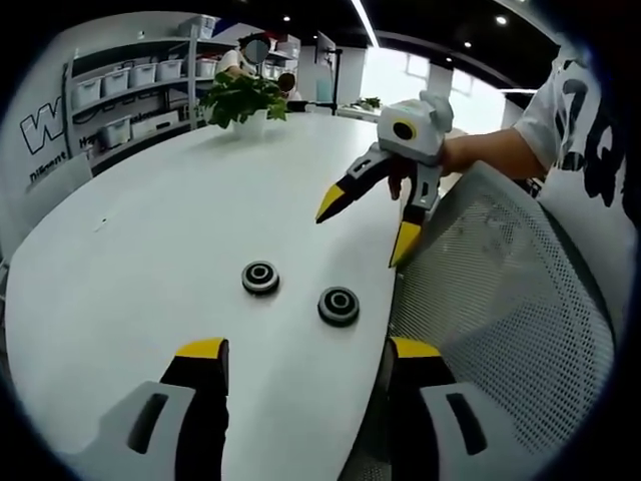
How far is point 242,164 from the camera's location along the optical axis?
1.748ft

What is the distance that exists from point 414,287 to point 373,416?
187 mm

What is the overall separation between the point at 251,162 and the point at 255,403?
0.563 m

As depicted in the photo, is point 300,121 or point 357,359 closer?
point 357,359

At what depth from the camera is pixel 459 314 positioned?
7.29 inches

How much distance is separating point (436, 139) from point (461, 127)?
18.136 feet

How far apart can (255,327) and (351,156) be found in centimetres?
61.5

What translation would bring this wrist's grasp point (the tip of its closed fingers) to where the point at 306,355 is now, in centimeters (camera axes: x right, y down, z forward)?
(-1.2, 4.8, 6.7)

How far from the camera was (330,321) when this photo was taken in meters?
0.207

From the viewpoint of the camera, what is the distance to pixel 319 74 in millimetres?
1569

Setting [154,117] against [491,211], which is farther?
[154,117]

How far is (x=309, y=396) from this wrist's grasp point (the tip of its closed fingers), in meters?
0.084

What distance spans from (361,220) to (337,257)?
106mm

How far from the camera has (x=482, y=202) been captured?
0.670ft

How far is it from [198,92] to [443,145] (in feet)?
10.786

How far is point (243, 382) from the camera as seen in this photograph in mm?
154

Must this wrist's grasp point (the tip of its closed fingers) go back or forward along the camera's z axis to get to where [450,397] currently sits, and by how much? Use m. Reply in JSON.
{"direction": "back", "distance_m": 0.067}

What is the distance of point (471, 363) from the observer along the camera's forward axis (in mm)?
139

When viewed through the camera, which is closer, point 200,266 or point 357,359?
point 357,359

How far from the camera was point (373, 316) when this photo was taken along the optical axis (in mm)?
222

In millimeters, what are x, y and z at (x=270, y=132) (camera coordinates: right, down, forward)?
(-210, -519, 882)

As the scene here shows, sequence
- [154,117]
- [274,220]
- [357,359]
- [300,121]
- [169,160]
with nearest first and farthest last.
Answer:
1. [357,359]
2. [274,220]
3. [169,160]
4. [300,121]
5. [154,117]

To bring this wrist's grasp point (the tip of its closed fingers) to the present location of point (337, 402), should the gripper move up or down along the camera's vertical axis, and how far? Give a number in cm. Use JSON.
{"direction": "down", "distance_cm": 8.1}

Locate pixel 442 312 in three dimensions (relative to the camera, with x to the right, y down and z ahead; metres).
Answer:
(0.149, 0.080, 0.209)

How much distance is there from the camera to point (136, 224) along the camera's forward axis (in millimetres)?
303

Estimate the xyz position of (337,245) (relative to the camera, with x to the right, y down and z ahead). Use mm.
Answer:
(31, 2, 309)

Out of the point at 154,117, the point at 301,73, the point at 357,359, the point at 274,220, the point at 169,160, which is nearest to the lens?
the point at 357,359
